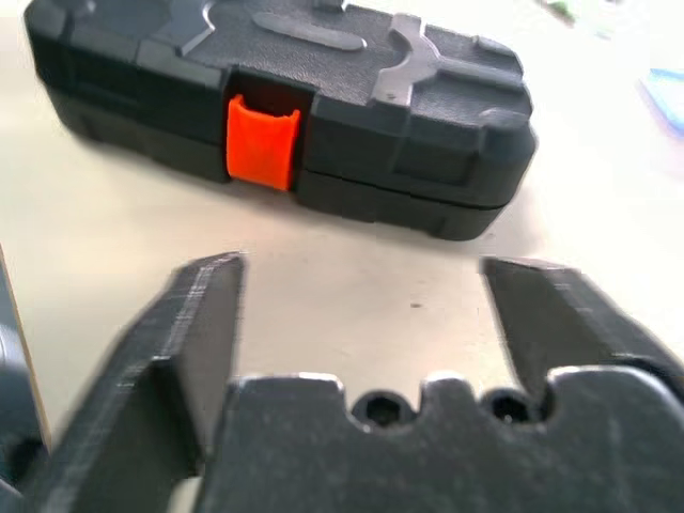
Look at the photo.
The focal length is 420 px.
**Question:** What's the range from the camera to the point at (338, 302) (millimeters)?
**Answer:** 163mm.

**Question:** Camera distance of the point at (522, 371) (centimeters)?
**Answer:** 9cm.

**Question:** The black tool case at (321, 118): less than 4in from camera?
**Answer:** Nope.

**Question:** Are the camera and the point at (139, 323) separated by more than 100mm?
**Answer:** Nope.

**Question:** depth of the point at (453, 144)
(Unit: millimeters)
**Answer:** 168mm.

